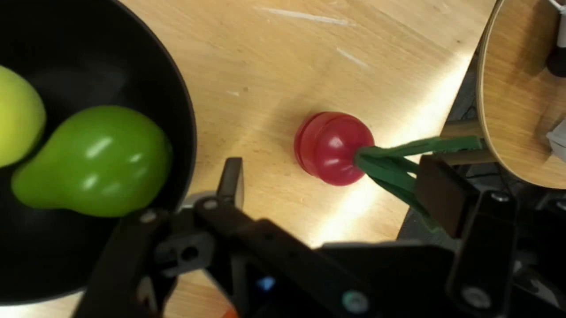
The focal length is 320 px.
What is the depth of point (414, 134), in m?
0.284
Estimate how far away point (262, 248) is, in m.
0.085
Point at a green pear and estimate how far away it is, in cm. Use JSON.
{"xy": [95, 173], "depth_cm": 16.9}
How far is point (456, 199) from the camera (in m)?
0.130
